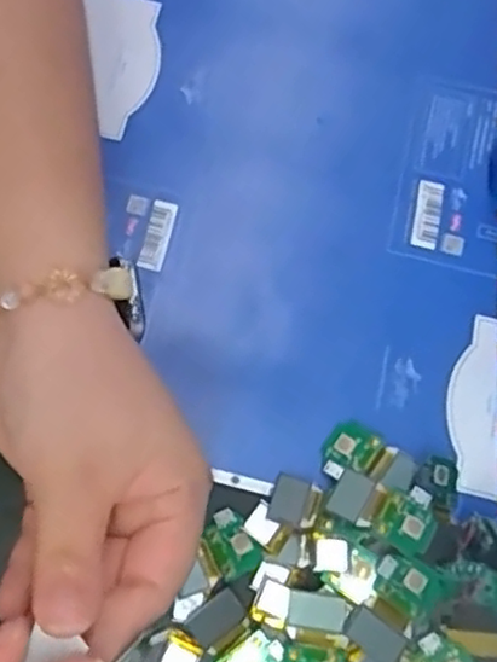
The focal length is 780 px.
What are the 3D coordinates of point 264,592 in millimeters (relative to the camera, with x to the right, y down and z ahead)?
(5, 101, 308)

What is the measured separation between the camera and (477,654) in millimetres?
300

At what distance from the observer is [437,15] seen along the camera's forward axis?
1.277 ft

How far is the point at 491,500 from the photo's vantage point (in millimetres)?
334

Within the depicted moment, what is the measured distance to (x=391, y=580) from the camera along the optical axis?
30.2 centimetres

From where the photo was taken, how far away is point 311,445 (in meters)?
0.33

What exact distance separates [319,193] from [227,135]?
0.05 metres

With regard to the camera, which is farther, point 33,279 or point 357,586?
point 357,586

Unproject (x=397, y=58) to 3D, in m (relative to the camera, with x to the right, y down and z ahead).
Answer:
(0.070, -0.130, 0.384)

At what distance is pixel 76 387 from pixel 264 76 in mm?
198

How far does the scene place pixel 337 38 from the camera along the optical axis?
1.268 feet

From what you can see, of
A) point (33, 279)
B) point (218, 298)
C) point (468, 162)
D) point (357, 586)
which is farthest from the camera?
point (468, 162)

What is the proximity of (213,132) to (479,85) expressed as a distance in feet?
0.42

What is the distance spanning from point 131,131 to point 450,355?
0.17 metres

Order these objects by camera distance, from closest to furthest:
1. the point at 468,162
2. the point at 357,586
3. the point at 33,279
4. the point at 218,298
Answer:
the point at 33,279 → the point at 357,586 → the point at 218,298 → the point at 468,162

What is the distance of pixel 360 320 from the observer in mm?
349

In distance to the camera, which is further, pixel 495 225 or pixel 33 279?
pixel 495 225

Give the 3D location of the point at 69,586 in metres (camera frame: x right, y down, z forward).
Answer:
(-0.053, 0.075, 0.226)

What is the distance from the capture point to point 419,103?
376 millimetres

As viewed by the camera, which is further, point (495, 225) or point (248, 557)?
point (495, 225)

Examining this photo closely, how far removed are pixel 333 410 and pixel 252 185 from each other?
0.11 metres

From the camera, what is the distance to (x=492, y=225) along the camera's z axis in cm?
36.8
